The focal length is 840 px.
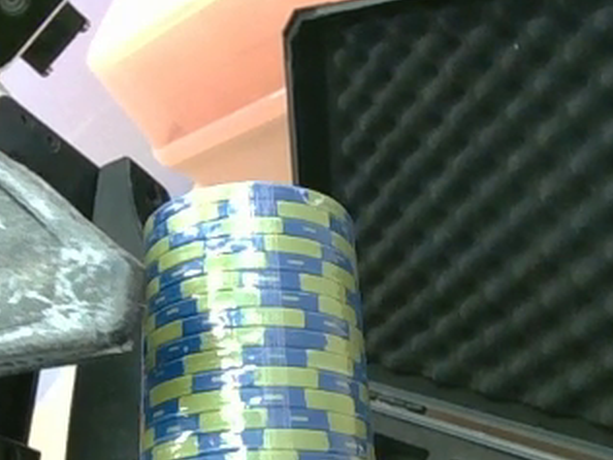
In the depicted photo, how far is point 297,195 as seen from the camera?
0.474 feet

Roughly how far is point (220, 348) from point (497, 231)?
0.298 metres

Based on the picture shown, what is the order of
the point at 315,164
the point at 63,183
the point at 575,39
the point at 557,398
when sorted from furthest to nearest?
the point at 315,164 → the point at 557,398 → the point at 575,39 → the point at 63,183

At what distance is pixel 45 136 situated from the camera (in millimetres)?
231

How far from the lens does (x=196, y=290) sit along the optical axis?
0.136 meters

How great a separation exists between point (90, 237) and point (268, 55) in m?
0.480

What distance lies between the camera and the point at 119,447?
18.9 cm

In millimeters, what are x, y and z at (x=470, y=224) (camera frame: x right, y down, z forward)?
(81, -2, 422)

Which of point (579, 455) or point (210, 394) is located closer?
point (210, 394)

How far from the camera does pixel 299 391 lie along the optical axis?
0.424ft

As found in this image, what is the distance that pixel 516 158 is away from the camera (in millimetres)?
395

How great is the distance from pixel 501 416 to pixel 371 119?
0.169 meters

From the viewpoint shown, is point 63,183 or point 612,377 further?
point 612,377

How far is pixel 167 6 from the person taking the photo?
58.8 cm

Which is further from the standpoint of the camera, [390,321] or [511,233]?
[390,321]

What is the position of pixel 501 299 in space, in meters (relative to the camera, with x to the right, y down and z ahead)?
(0.095, 0.034, 0.413)

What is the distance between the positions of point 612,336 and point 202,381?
284mm

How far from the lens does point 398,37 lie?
433mm

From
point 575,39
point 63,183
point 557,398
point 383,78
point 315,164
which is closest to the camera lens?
point 63,183

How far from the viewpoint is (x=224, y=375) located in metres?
0.129

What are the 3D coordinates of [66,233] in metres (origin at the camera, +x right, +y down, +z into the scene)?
(-0.036, 0.001, 0.126)

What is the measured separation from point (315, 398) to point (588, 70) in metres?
0.276
